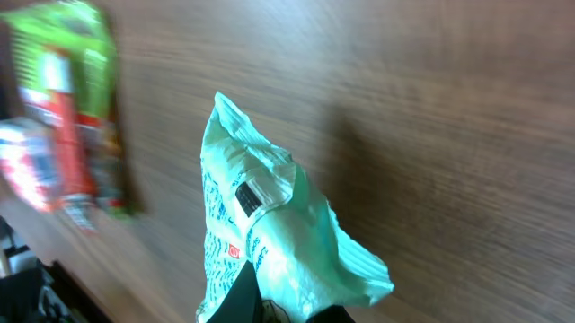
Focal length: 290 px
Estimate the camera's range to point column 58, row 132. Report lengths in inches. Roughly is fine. 9 in.
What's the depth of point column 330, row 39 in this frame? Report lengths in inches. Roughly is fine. 5 in.
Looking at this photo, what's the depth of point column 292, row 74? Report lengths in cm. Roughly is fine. 13 cm.
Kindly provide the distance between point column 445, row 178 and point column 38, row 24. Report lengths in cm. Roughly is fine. 31 cm.
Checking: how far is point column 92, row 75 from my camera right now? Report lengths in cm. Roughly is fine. 22 cm.
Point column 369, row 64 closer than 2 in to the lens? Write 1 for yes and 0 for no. 0
